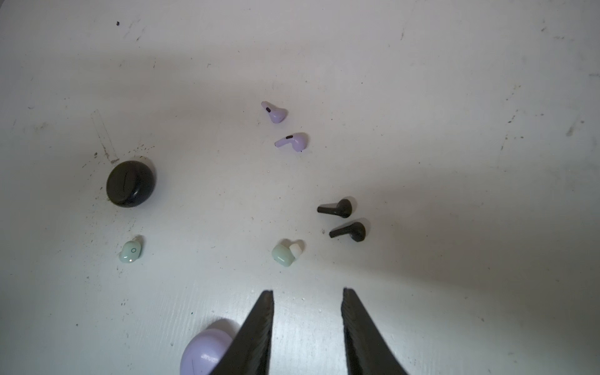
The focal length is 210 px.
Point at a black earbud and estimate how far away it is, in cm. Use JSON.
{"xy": [342, 210], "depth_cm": 19.3}
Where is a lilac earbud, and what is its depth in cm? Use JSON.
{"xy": [298, 138], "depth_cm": 21.4}
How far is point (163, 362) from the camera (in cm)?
20.0
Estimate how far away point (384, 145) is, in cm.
21.0
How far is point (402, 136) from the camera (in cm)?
20.8
